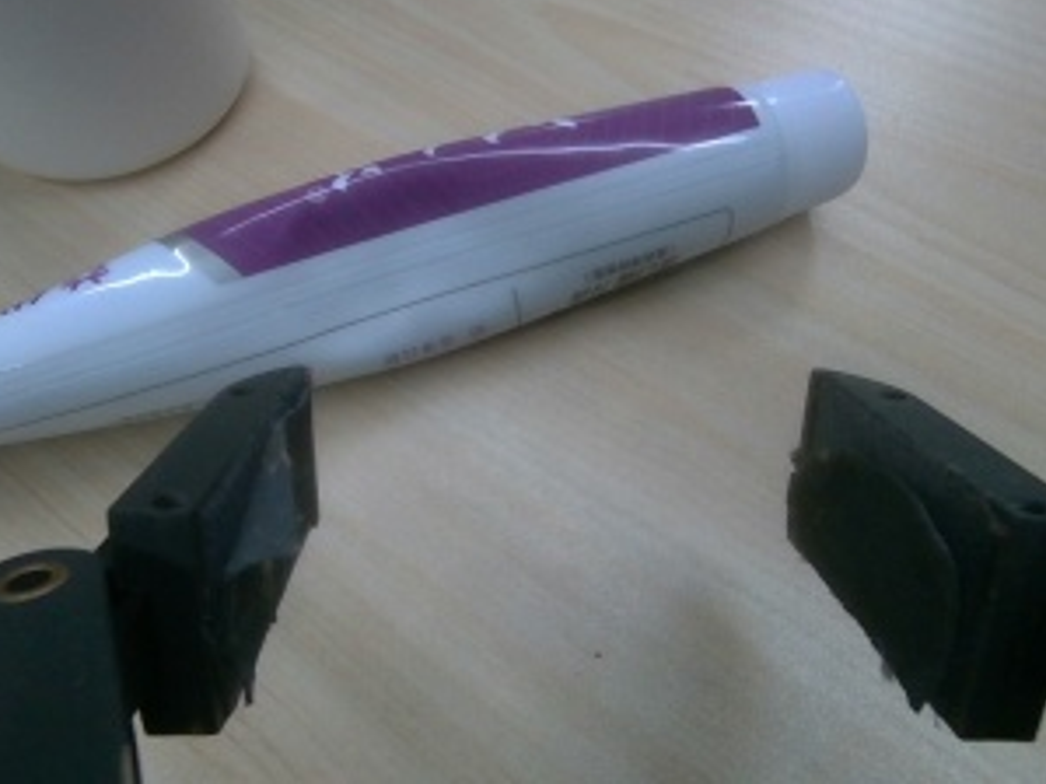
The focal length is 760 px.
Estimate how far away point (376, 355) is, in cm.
13.8
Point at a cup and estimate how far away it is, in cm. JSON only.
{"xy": [71, 40], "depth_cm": 14.6}
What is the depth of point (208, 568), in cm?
6.5
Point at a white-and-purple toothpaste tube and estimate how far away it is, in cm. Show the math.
Position in the image: (421, 250)
Edge pixels: (275, 196), (331, 381)
Size in pixels = √((331 - 275)² + (381 - 196)²) = 193 px
Actual size ≈ 3.4 cm
Distance from the camera = focal length × actual size / size in pixels = 760 × 3.4 / 193 = 13.4 cm
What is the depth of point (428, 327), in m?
0.138
